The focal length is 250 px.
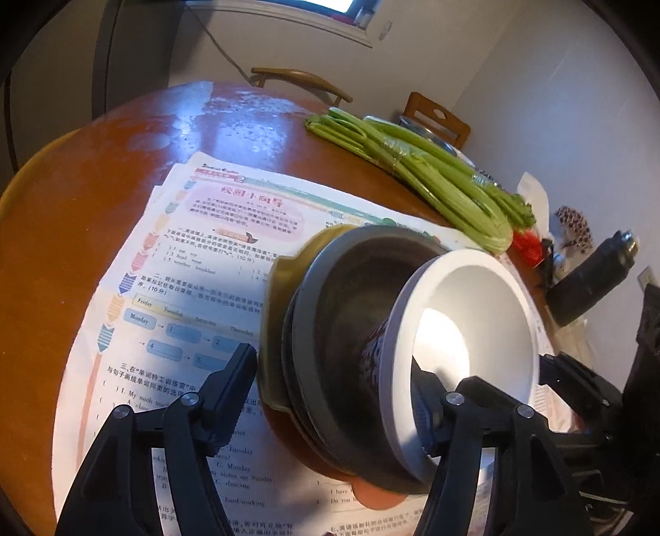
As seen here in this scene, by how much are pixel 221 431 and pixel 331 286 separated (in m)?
0.073

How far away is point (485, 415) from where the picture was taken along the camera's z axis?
66mm

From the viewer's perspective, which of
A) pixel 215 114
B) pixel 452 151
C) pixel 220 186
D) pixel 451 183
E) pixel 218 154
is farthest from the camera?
pixel 452 151

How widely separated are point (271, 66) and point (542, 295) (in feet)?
4.447

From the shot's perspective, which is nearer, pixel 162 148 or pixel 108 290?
pixel 108 290

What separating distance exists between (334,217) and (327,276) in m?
0.159

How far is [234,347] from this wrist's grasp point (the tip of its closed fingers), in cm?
5.6

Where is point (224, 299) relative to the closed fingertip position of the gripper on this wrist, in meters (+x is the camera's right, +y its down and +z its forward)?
(-0.066, -0.023, 0.028)

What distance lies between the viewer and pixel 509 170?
2.833ft

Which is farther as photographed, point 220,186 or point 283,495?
point 220,186

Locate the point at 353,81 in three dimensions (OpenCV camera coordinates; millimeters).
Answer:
(138, -1006, 981)

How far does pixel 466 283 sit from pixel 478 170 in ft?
2.279

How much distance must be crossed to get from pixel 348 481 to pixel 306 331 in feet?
0.354

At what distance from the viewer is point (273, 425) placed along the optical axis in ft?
0.416

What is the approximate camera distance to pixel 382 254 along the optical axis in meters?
0.128

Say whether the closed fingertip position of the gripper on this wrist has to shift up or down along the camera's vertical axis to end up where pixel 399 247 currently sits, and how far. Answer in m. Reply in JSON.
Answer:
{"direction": "up", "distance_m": 0.054}

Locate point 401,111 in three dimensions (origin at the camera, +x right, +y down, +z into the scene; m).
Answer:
(0.424, -0.948, 1.141)

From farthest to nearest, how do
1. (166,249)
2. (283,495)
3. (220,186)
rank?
1. (220,186)
2. (166,249)
3. (283,495)

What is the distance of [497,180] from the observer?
3.051 ft

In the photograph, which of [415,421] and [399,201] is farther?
[399,201]

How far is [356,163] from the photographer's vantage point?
0.363 m

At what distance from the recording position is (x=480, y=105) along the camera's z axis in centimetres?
93.6

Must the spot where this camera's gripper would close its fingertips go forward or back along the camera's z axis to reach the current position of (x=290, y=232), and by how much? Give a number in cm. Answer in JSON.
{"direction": "forward", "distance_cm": 8.8}

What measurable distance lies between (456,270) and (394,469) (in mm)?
90

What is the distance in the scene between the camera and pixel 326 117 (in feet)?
1.205

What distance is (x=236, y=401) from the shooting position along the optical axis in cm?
8.4

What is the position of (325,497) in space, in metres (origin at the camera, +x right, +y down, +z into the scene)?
(0.000, 0.126, 0.110)
